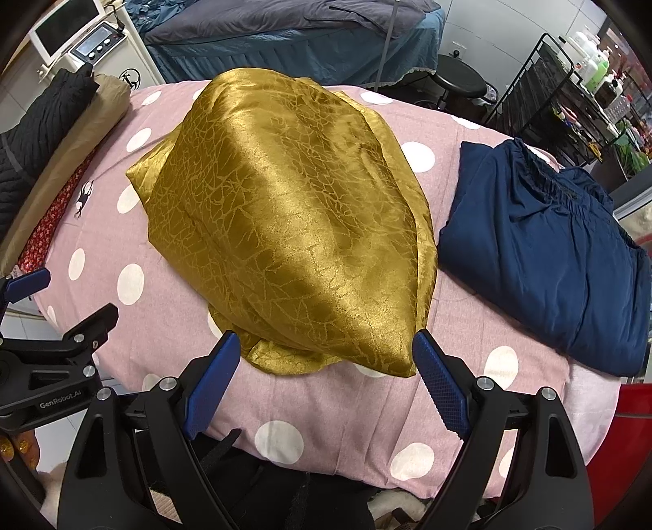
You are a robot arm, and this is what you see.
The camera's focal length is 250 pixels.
* **the surface at (x=399, y=154) depth estimate:** 0.316 metres
* **the surface at (x=236, y=206) observed depth:** 0.168 metres
* **line length the surface at (x=283, y=176) to the surface at (x=469, y=332):** 0.308 metres
* **the surface at (x=259, y=224) vs the surface at (x=469, y=332) nearer:** The surface at (x=259, y=224)
* **camera-to-surface at (x=179, y=171) distance:** 0.241 metres
* **measured distance the surface at (x=259, y=224) to the surface at (x=236, y=206):** 0.028 metres
* **the surface at (x=241, y=432) range from camera:** 0.286 metres
